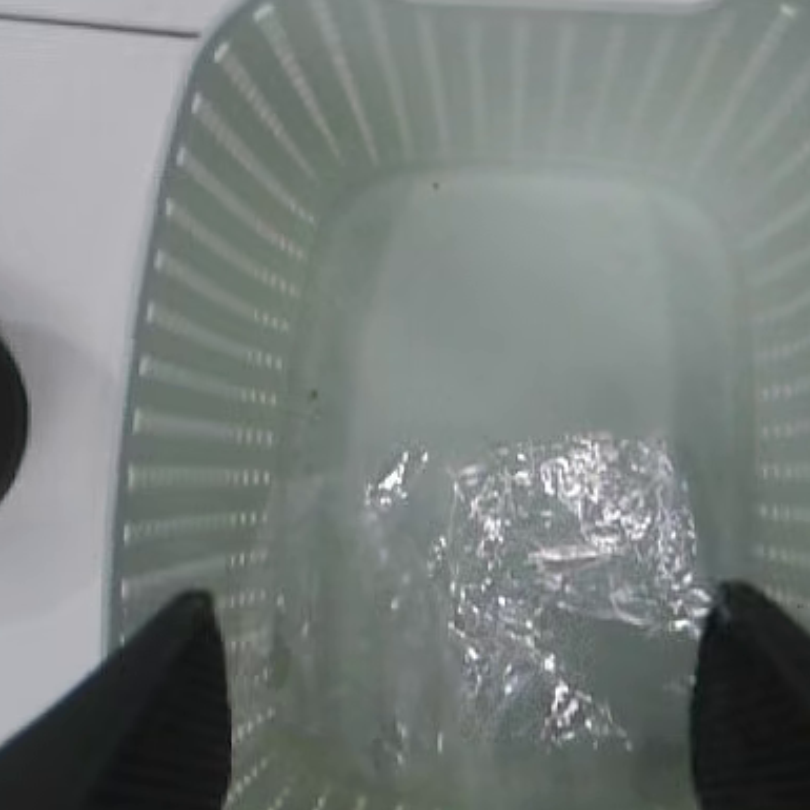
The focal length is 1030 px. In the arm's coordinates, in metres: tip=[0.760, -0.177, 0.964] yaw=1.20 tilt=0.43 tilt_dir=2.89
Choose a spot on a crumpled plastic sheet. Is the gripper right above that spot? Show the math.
Crumpled plastic sheet: pixel (535, 569)
Going straight down, the gripper lands at: (477, 492)
Gap right in the image ≈ 0.016 m
Gap up in the image ≈ -0.021 m
Image right, in the arm's axes = (cos(yaw), sin(yaw)) = (cos(1.20), sin(1.20)) = (0.362, 0.932)
Image up, in the arm's axes = (-sin(yaw), cos(yaw)) = (-0.932, 0.362)
Move = gap right · image right + gap up · image up = 0.016 · (0.362, 0.932) + (-0.021) · (-0.932, 0.362) = (0.025, 0.007) m
New position = tip + move = (0.760, -0.177) + (0.025, 0.007) = (0.785, -0.170) m
Length of the move = √(0.025² + 0.007²) = 0.026 m
Lined up (within 0.02 m)? 0.026 ≥ 0.02, so no
